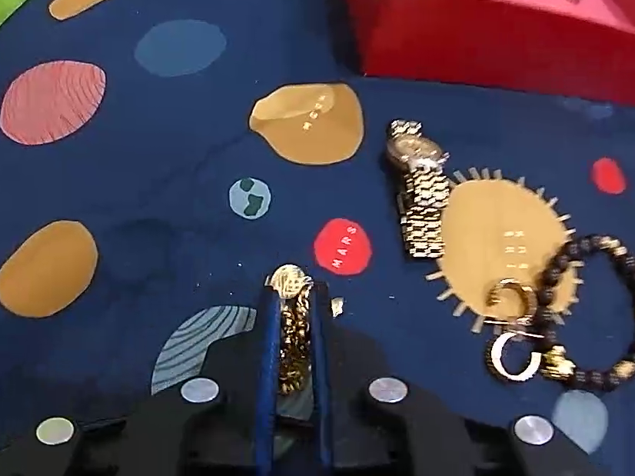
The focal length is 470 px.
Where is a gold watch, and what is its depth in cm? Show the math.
Position in the image: (420, 188)
Edge pixels: (396, 194), (451, 184)
Span in the image = √((451 - 396)² + (194 - 184)²) = 56 px
Real span ≈ 2.0 cm
Depth = focal length · real span / span in the image = 470 · 2.0 / 56 = 16.8 cm
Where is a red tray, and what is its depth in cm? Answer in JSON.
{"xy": [524, 46], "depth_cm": 18.4}
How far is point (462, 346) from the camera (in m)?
0.137
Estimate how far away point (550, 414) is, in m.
0.124
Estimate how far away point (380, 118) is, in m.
0.188
